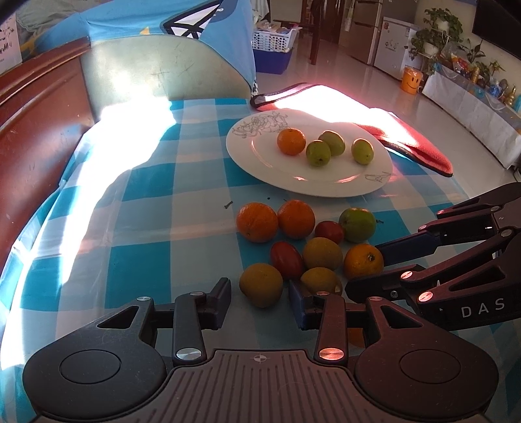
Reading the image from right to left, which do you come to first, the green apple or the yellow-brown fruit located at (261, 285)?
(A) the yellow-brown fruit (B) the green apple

B

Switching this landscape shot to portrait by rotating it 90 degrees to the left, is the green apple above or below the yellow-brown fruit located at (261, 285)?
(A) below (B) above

B

